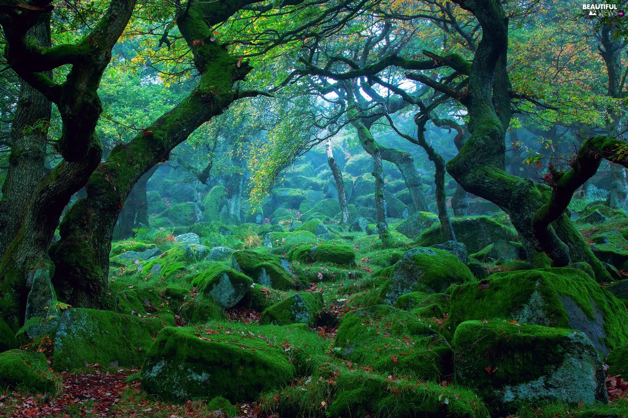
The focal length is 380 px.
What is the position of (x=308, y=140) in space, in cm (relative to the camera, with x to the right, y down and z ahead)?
(-24, -329, 1823)

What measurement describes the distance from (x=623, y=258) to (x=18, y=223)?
44.3 feet

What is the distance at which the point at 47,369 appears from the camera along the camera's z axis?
5074 mm

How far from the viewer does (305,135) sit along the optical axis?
18.6m

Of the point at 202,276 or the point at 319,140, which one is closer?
the point at 202,276

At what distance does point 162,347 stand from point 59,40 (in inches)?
407

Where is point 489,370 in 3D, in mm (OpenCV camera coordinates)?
(1960, 1806, 4215)

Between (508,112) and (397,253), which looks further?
(397,253)

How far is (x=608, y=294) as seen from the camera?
5.80 m

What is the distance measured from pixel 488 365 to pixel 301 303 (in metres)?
4.29

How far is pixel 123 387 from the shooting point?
5168 millimetres

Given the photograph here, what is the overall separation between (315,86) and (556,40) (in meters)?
14.9

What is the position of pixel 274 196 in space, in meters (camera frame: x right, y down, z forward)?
(-4.19, -1.31, 40.44)

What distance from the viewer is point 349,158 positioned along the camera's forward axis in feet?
162

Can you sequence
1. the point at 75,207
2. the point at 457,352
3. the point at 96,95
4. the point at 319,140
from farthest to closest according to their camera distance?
the point at 319,140 → the point at 75,207 → the point at 96,95 → the point at 457,352

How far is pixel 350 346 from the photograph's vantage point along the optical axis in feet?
19.7

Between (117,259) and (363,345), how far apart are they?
1207 centimetres

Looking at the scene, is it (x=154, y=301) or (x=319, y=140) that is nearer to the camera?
(x=154, y=301)

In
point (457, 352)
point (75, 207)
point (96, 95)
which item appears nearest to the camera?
point (457, 352)

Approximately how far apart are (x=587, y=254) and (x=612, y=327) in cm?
338

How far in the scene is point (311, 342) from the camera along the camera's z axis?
632 cm

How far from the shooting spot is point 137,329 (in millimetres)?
6648

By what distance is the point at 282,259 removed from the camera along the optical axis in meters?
11.7
